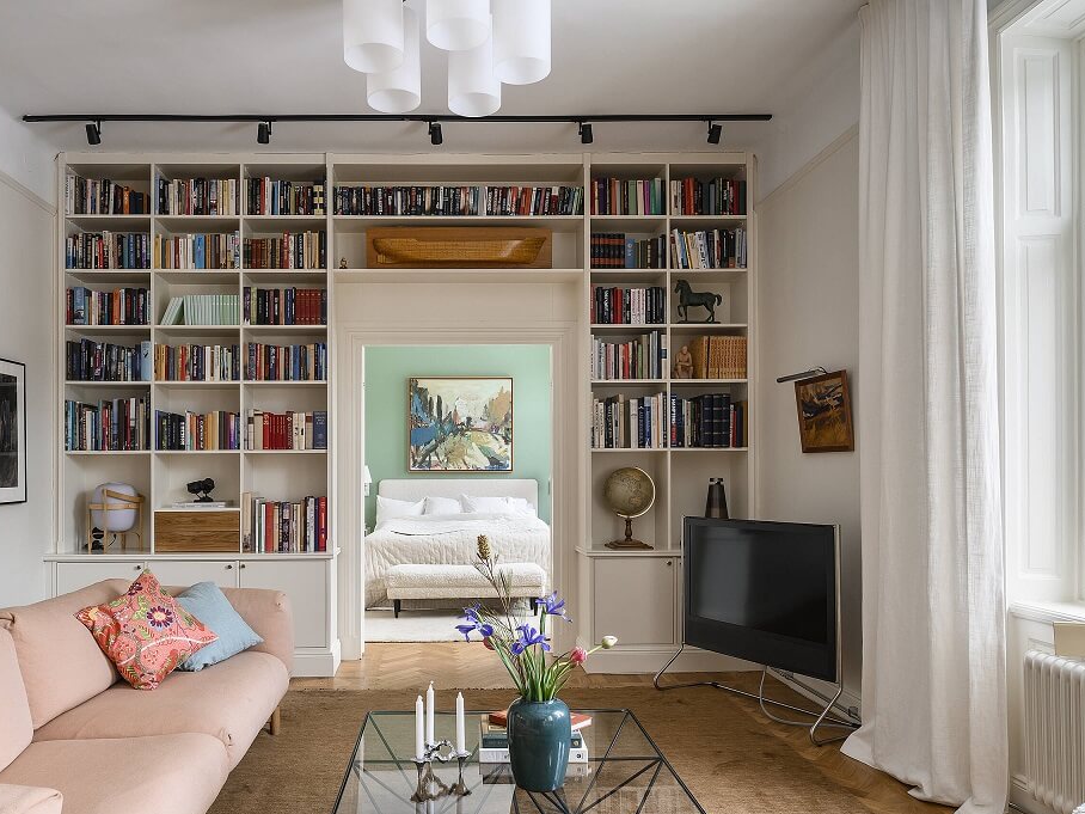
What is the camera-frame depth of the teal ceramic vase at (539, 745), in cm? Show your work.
Opposite edges: (539, 701), (539, 792)
True span across the line of sight ≈ 23.6 cm
Span in pixels = 792 − 701 = 91 px
Focal length ≈ 830 px
Depth = focal length × true span / span in pixels = 830 × 23.6 / 91 = 215.3 cm
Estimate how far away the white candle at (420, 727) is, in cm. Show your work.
Opposite edges: (420, 694), (419, 761)
True span across the line of sight ≈ 18.9 cm
Span in pixels = √((420 − 419)² + (761 − 694)²) = 67 px
Depth = focal length × true span / span in pixels = 830 × 18.9 / 67 = 234.1 cm
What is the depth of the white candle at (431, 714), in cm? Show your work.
Opposite edges: (430, 681), (430, 747)
True span across the line of sight ≈ 19.4 cm
Span in pixels = 747 − 681 = 66 px
Depth = focal length × true span / span in pixels = 830 × 19.4 / 66 = 244.0 cm
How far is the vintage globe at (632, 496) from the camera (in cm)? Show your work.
Opposite edges: (629, 466), (629, 519)
True span across the line of sight ≈ 30.7 cm
Span in pixels = 519 − 466 = 53 px
Depth = focal length × true span / span in pixels = 830 × 30.7 / 53 = 480.8 cm
